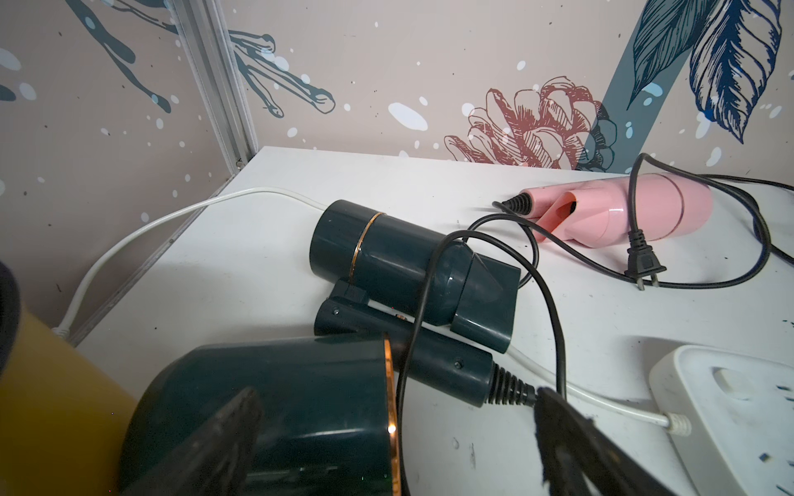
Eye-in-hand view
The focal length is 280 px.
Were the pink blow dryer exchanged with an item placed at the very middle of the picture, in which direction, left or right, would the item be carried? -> Right
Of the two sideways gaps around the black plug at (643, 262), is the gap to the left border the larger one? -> Yes
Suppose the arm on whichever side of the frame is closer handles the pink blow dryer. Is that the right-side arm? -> Yes
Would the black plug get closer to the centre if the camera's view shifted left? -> No
